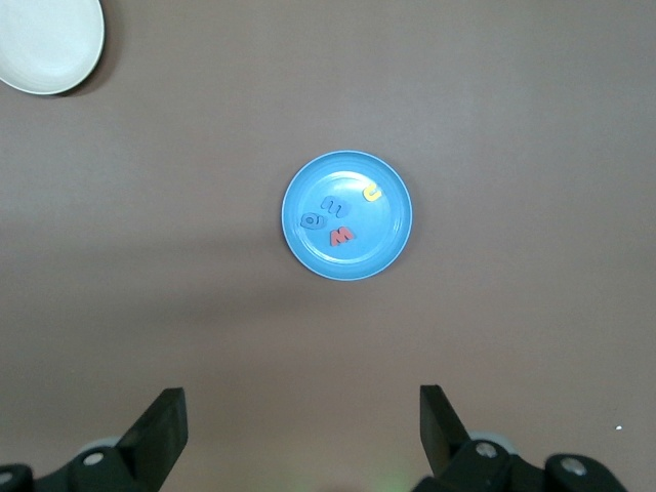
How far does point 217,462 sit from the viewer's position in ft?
2.32

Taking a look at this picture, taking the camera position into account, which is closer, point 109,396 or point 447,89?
point 447,89

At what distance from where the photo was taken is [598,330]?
2.105 ft

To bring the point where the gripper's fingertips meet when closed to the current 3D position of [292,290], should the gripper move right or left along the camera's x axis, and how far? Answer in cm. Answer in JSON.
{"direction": "left", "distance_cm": 5.1}

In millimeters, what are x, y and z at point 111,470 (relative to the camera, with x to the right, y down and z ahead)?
(-55, 56, 98)

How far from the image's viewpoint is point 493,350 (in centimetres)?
65.3

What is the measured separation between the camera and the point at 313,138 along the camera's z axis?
604 millimetres

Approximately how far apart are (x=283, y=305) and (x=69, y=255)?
0.36 metres

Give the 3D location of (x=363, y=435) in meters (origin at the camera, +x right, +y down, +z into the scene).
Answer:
(0.057, 0.326, 0.687)

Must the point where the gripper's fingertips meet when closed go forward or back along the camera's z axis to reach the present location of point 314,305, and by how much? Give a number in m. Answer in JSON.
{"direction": "forward", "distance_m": 0.486}

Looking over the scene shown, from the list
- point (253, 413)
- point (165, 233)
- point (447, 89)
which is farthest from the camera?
point (253, 413)

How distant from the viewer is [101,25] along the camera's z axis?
566 mm

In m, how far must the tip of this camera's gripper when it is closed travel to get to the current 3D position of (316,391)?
0.54

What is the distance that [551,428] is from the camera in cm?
67.4

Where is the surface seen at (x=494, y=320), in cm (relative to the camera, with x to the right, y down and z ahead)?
(26.8, 11.9, 64.4)

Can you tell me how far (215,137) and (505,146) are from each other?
44.2 centimetres

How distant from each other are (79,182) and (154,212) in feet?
0.42

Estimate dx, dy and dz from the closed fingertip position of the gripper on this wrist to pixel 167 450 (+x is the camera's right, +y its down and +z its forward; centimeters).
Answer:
(-4.4, 0.8, -3.2)

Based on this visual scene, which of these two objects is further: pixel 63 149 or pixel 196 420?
pixel 196 420

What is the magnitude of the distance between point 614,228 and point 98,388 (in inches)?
35.26

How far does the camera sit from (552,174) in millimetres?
601

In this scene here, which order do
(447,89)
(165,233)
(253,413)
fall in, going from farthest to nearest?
(253,413), (165,233), (447,89)

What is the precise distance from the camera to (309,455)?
69.7cm

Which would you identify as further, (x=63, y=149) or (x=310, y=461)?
(x=310, y=461)

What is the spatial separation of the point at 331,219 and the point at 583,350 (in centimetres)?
46.8

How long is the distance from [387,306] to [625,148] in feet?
1.42

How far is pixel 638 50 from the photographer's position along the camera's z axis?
56.8 cm
